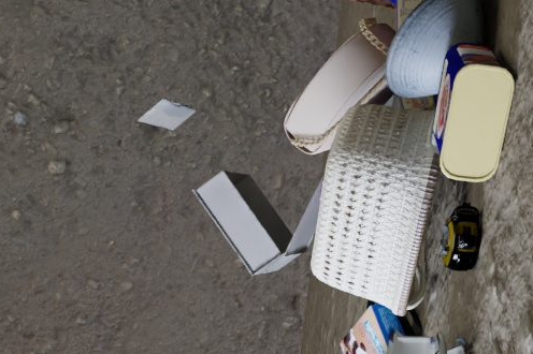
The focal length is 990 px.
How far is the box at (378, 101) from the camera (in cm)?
148.4
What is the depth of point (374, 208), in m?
1.099
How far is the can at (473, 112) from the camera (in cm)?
96.5
